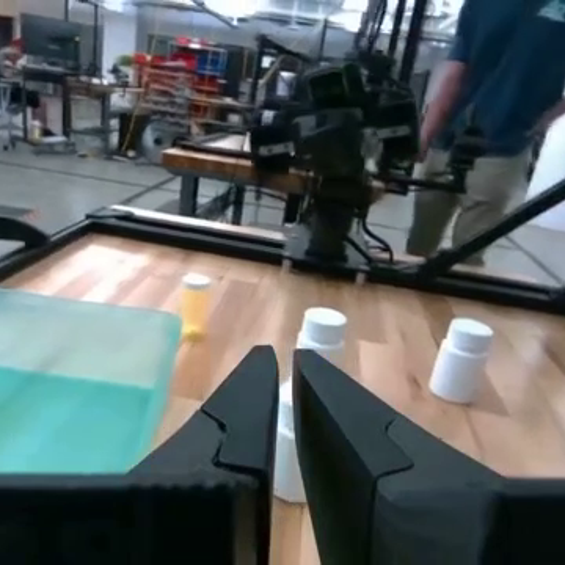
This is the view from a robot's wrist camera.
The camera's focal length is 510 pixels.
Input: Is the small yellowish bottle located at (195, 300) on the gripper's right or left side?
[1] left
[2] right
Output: 1
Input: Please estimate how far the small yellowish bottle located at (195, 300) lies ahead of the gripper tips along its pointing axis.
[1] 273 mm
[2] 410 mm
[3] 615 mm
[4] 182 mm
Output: 2
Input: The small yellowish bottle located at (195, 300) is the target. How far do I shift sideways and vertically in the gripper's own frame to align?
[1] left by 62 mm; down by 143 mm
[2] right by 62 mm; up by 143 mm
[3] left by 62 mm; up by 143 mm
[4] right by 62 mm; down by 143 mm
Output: 1
